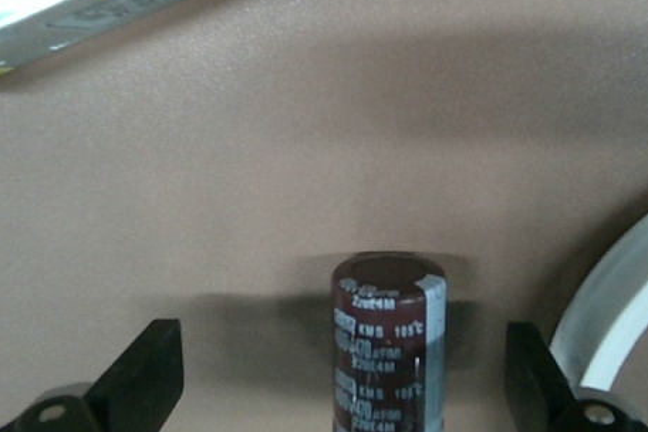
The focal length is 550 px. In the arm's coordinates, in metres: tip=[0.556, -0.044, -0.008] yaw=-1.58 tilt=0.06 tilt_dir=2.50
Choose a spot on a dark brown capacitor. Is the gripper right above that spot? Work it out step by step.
Dark brown capacitor: at (388, 367)
Going straight down, the gripper lands at: (343, 352)
Offset right in the image ≈ 0.014 m
Offset up in the image ≈ 0.013 m (as if seen from straight overhead; perspective puts the point's pixel below the landing spot)
Image right, in the arm's axes = (cos(yaw), sin(yaw)) = (cos(-1.58), sin(-1.58)) = (-0.009, -1.000)
Image up, in the arm's axes = (-sin(yaw), cos(yaw)) = (1.000, -0.009)
Move = offset right × image right + offset up × image up = 0.014 × (-0.009, -1.000) + 0.013 × (1.000, -0.009) = (0.013, -0.014) m
New position = tip + move = (0.556, -0.044) + (0.013, -0.014) = (0.569, -0.058) m
Distance to move = √(0.013² + (-0.014)²) = 0.019 m
Lined up (within 0.02 m)? 0.019 < 0.02, so yes
